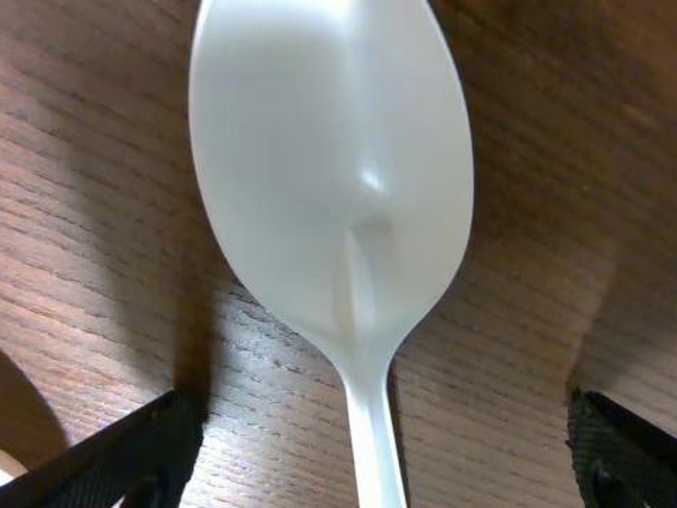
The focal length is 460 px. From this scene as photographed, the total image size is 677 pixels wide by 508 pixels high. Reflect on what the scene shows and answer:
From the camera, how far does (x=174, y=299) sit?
0.284 feet

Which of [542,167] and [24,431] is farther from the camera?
[24,431]

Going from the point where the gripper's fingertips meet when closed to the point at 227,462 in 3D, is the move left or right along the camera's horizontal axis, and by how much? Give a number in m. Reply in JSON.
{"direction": "left", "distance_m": 0.033}

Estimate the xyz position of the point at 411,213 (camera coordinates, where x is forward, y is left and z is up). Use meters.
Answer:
(0.069, -0.011, 0.006)

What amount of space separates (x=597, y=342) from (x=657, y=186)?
0.108ft

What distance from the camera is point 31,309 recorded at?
8.9cm

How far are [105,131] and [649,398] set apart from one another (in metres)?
0.117

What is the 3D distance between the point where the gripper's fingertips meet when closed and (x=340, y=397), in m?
0.008

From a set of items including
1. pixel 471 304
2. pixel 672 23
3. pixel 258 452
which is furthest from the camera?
pixel 258 452

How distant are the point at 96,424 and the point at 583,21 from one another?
0.118m

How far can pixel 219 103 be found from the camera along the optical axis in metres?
0.063

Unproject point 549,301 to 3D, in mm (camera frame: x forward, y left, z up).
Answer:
(84, -40, -9)

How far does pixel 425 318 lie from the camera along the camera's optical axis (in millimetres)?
86

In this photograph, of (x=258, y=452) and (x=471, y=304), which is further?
(x=258, y=452)

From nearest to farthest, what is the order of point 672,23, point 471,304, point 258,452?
point 672,23 < point 471,304 < point 258,452

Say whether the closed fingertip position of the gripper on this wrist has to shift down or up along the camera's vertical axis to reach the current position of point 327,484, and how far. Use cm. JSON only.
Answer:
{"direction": "down", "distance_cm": 2.1}

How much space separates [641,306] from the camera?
0.273ft

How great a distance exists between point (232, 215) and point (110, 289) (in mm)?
32

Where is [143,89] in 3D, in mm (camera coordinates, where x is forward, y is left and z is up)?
(70, 29, 24)

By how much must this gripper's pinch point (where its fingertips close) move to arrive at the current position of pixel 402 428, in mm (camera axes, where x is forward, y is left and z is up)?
(5, -7, -4)

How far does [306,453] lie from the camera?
0.104 metres

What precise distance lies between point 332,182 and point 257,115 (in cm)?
1.4

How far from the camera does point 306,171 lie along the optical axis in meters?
0.067

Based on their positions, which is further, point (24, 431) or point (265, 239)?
point (24, 431)

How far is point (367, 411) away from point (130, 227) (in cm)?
5.6

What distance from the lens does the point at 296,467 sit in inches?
4.21

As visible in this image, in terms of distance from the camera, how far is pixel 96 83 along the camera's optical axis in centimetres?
7.0
